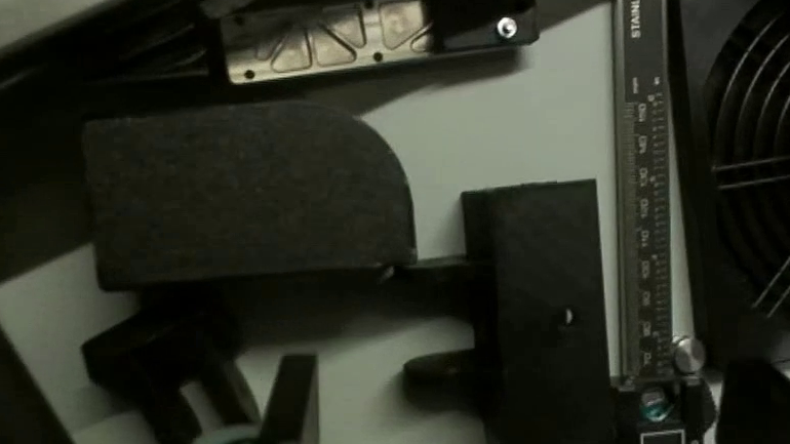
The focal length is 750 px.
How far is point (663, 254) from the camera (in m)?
0.249
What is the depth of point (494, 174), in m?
0.247
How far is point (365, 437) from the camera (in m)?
0.253
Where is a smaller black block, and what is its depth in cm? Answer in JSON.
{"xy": [241, 190], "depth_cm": 19.5}
